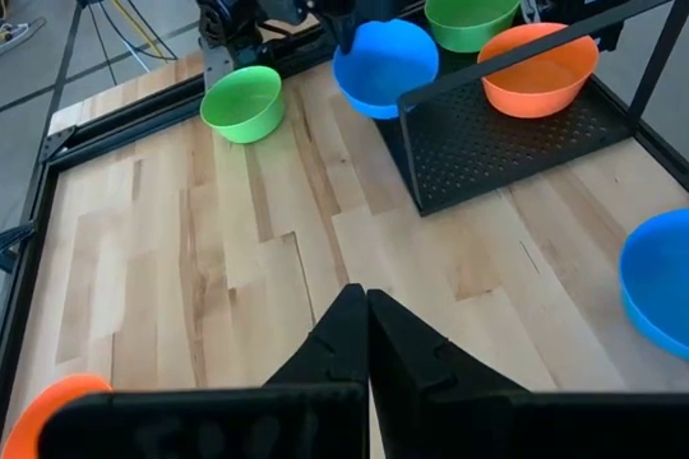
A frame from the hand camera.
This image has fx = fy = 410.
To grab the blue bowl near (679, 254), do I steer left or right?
Right
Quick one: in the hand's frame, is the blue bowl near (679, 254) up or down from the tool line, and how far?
Down: 76 mm
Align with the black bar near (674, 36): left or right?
Right
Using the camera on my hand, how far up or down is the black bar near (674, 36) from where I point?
Up: 92 mm
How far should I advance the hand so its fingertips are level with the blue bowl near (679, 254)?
215 mm
